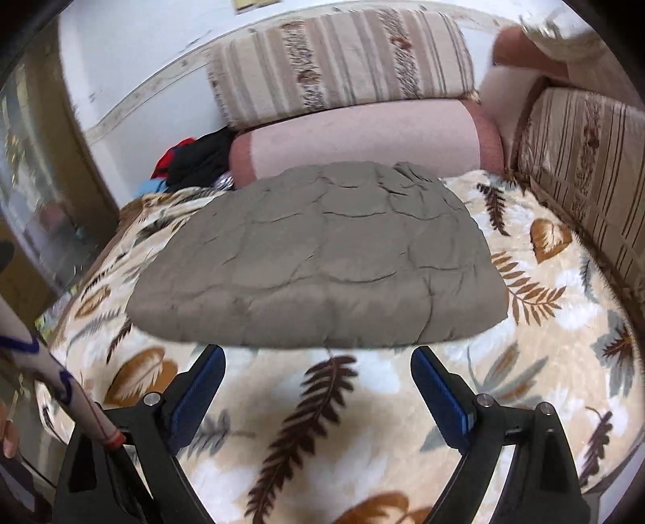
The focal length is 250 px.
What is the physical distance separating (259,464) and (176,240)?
0.379 m

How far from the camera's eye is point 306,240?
268 millimetres

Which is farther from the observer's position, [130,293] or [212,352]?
[130,293]

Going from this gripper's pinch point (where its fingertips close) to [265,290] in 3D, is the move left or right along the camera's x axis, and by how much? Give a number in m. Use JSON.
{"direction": "left", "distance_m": 0.057}

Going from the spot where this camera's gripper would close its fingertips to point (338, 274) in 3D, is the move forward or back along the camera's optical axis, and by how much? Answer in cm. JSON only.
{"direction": "forward", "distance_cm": 11.4}

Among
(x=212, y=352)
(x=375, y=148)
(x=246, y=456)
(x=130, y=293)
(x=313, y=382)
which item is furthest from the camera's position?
(x=375, y=148)

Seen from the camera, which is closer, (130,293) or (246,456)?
(246,456)

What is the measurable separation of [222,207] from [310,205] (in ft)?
0.598

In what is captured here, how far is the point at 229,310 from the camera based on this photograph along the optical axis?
25.9cm

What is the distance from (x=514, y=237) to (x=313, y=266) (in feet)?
1.228

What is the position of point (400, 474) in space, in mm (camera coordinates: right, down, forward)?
(76, 182, 167)

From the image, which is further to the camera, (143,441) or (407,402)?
(407,402)

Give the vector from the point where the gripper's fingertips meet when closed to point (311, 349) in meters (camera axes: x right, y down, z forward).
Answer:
(-0.011, 0.051, 0.166)

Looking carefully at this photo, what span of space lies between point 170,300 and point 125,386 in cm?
18.8

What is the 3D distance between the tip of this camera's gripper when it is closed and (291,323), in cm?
12.4

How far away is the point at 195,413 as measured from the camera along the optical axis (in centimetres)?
7.6

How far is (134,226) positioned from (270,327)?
2.640ft

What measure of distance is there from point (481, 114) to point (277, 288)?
73.6 cm

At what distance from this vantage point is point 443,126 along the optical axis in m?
0.499

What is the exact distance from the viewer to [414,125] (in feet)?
1.693

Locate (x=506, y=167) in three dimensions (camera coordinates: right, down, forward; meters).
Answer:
(0.545, -0.322, 0.512)

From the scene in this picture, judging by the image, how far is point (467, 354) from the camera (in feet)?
0.788

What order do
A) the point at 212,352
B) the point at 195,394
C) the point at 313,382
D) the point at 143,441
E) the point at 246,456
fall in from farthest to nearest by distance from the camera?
the point at 313,382 → the point at 246,456 → the point at 212,352 → the point at 195,394 → the point at 143,441

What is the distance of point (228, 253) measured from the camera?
0.280 m

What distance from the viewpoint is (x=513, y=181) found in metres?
0.475

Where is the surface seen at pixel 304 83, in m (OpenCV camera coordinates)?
(-0.038, -0.517, 0.510)

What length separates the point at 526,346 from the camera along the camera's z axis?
0.699 ft
